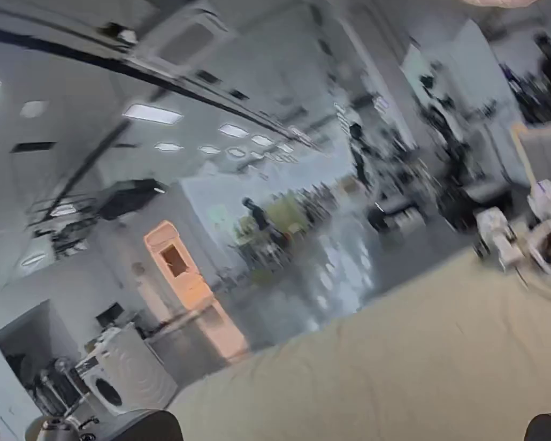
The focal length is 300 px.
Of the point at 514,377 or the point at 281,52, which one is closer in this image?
the point at 514,377

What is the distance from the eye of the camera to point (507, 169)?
2.720 metres

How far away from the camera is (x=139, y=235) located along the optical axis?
7929mm

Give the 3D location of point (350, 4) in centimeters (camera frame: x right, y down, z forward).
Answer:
(124.0, -469.3, 541.0)

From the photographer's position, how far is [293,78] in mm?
7672

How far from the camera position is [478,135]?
316.1cm

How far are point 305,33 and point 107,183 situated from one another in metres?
6.130

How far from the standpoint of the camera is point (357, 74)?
693.4 centimetres

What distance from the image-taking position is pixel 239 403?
96.4 centimetres

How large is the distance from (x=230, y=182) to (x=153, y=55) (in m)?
5.015

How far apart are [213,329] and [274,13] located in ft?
21.139

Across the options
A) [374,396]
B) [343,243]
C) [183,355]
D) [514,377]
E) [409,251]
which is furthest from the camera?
[343,243]

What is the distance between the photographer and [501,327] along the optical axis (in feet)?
1.780

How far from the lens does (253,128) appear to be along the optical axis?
7.727m

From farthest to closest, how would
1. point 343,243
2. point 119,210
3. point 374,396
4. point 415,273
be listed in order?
point 119,210 > point 343,243 > point 415,273 > point 374,396

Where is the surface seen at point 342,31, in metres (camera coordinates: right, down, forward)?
(1.276, -4.565, 6.348)

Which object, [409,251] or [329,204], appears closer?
[409,251]

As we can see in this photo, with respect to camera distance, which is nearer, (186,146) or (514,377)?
(514,377)

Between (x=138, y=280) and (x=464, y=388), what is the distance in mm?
8274

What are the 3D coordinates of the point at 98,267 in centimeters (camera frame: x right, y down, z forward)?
(-480.3, 104.2, 735.5)

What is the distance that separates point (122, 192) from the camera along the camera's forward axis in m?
6.634

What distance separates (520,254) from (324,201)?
22.572 feet

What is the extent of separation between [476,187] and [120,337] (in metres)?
3.572
